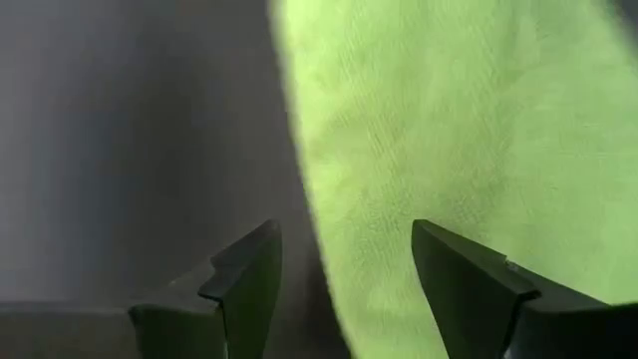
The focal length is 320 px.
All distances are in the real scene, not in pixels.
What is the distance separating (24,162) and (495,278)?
8.68 inches

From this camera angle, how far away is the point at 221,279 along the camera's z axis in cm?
6.4

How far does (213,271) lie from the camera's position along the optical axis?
0.221 ft

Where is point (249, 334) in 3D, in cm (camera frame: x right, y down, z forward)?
(-1.6, 3.3, 7.1)

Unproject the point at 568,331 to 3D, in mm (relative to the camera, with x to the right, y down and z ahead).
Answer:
(38, 23, 49)

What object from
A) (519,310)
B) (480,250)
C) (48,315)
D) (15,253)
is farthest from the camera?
(15,253)

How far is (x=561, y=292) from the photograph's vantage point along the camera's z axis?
0.062 metres

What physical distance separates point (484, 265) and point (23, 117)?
225 mm

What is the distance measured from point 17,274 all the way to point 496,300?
217 mm

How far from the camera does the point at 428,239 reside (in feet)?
0.310

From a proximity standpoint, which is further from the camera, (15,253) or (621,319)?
(15,253)

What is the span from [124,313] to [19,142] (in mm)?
197

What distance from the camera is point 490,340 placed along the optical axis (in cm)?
6.7

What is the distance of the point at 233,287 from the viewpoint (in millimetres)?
61

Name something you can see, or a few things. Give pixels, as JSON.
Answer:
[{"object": "towel", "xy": [459, 130]}]

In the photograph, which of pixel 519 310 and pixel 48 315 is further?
pixel 519 310

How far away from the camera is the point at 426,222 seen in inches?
4.00

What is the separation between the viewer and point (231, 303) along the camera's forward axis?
59 millimetres
